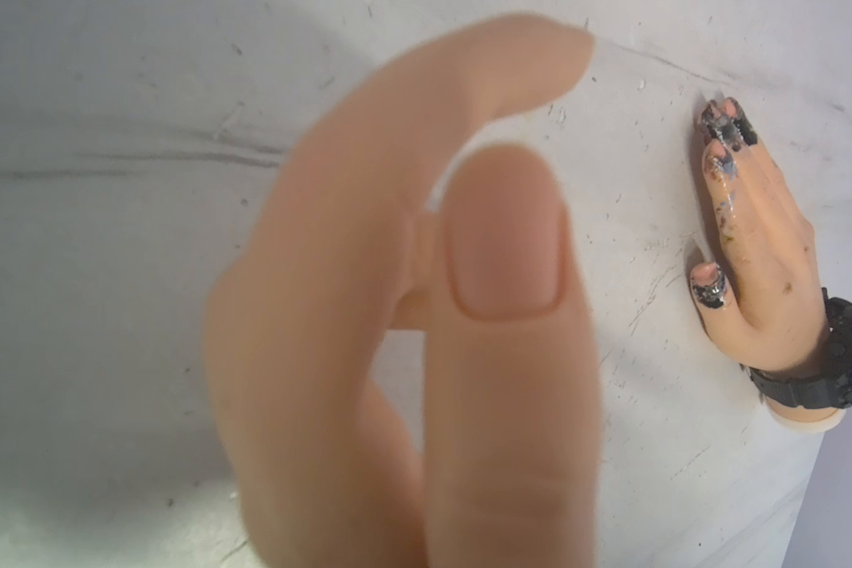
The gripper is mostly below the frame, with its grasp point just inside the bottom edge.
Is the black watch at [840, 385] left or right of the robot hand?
right
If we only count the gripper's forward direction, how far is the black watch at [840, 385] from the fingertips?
14.5 centimeters
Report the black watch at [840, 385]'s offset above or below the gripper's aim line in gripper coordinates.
down: 5.2 centimeters
